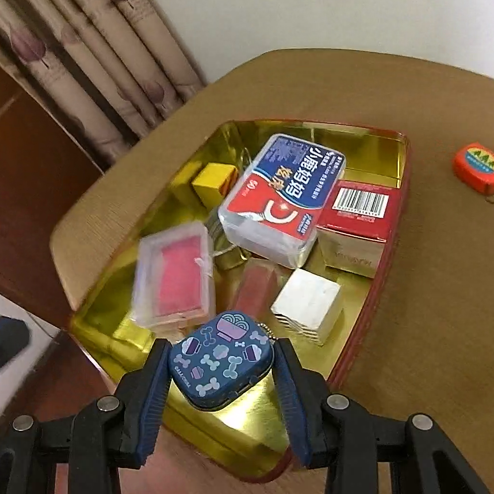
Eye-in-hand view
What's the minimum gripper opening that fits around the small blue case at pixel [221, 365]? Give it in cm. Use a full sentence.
The breadth of the small blue case at pixel [221, 365] is about 3.9 centimetres.
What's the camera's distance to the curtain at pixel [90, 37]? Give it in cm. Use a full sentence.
The z-distance from the camera to the curtain at pixel [90, 37] is 62.7 centimetres.
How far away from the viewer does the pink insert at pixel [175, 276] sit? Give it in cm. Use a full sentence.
Measured from the camera, the pink insert at pixel [175, 276] is 20.0 centimetres away.
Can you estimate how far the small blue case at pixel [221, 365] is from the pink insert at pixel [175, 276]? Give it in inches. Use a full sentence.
The distance from the pink insert at pixel [175, 276] to the small blue case at pixel [221, 365] is 4.2 inches.
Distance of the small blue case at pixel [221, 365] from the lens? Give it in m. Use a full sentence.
Measured from the camera, the small blue case at pixel [221, 365] is 0.102 metres away.
